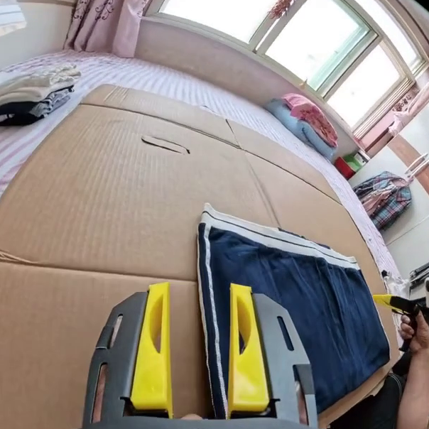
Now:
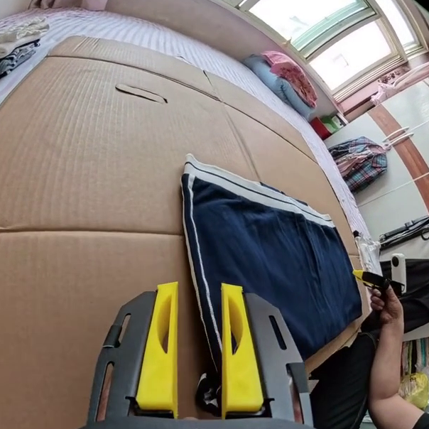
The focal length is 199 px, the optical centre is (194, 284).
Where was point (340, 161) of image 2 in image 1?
[365, 199]
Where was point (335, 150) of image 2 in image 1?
[360, 188]
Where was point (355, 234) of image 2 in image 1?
[383, 274]
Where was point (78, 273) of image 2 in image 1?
[93, 310]
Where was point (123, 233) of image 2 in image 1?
[138, 277]
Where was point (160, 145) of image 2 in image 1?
[181, 194]
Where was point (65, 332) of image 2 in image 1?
[74, 361]
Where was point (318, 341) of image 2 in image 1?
[337, 392]
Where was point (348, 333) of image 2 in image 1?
[374, 381]
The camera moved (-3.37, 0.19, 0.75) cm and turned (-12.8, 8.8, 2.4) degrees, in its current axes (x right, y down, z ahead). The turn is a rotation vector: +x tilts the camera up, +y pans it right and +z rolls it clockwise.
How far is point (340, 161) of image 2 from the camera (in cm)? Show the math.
Same point in image 1: (365, 199)
Lens distortion: too large to triangulate
Estimated depth ≈ 219.4 cm
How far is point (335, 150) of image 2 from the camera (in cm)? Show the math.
Same point in image 1: (360, 188)
Lens distortion: too large to triangulate
Estimated depth ≈ 224.7 cm
